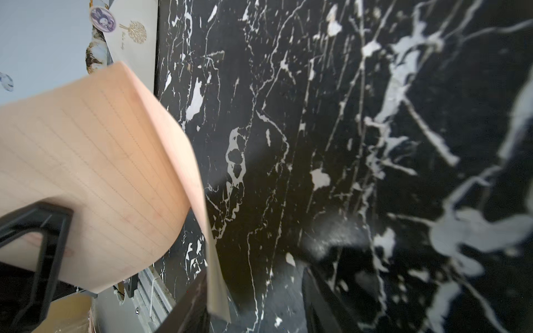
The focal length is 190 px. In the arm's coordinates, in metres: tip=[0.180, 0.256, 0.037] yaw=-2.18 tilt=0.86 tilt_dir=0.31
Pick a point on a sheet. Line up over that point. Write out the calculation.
Sheet: pixel (215, 287)
Going straight down, the gripper lands at: (290, 256)
Error right in the image ≈ -0.017 m
Error up in the image ≈ -0.007 m
Image right, in the arm's axes = (cos(yaw), sin(yaw)) = (cos(-2.18), sin(-2.18)) = (-0.572, -0.820)
Image up, in the arm's axes = (-sin(yaw), cos(yaw)) = (0.820, -0.572)
Move = error right · image right + error up · image up = -0.017 · (-0.572, -0.820) + (-0.007) · (0.820, -0.572) = (0.004, 0.018) m
Goal = tip + move = (0.180, 0.256) + (0.004, 0.018) = (0.184, 0.274) m
Length of the move = √(0.004² + 0.018²) = 0.018 m
Lined up to begin with (within 0.02 m)? 0.018 < 0.02, so yes
